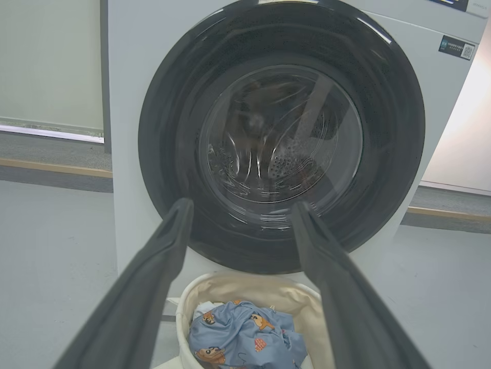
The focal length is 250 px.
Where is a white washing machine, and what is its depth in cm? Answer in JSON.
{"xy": [283, 98], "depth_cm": 44.2}
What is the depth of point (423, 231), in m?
1.335
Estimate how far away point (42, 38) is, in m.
1.097
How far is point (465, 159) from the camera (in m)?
1.573
